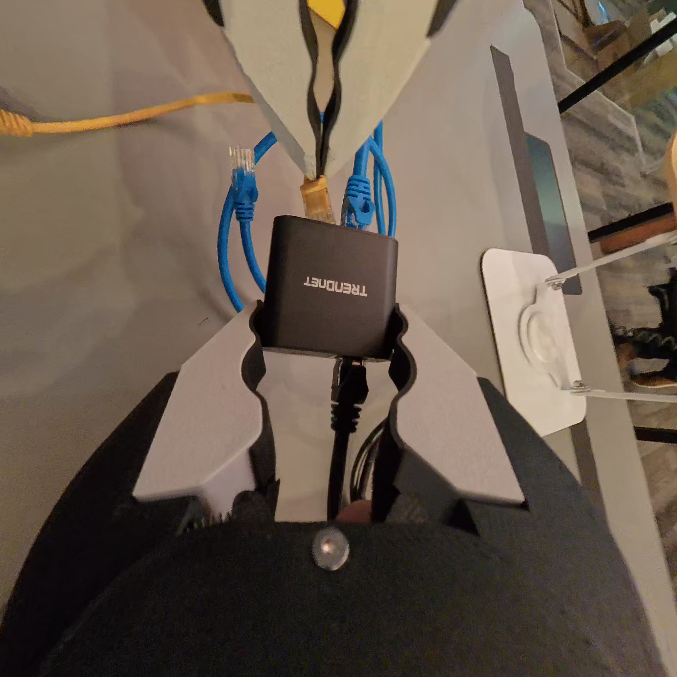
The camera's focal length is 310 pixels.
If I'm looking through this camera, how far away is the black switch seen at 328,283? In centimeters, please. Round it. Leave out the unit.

12

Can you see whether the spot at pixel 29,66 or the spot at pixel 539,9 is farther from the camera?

spot at pixel 539,9

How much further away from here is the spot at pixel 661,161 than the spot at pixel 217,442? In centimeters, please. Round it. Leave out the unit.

287

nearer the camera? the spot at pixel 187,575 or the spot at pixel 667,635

spot at pixel 187,575

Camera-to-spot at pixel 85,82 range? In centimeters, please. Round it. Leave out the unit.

19

